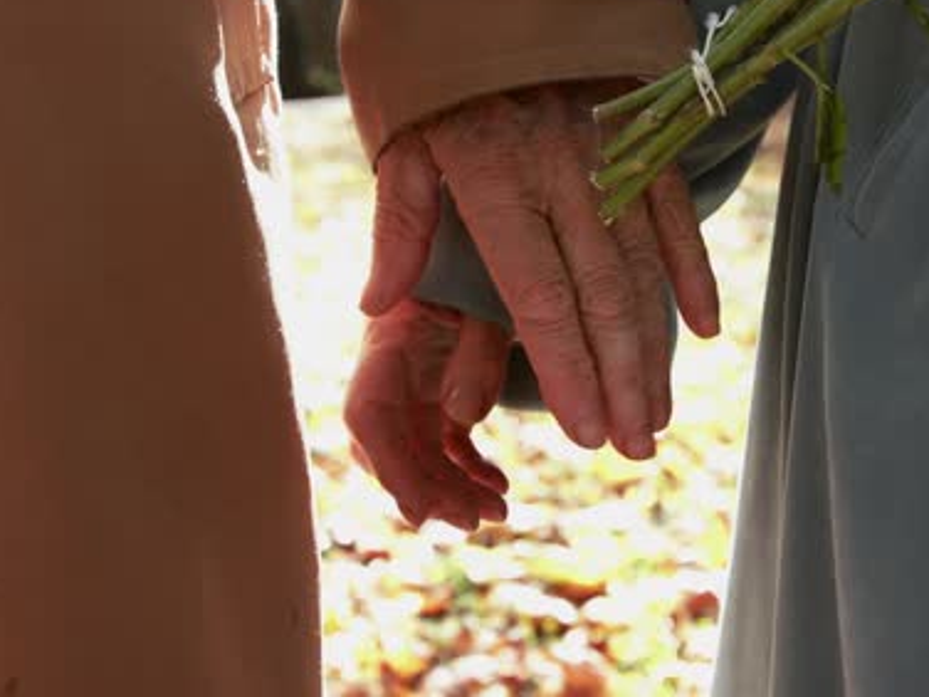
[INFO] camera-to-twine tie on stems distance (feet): 4.2
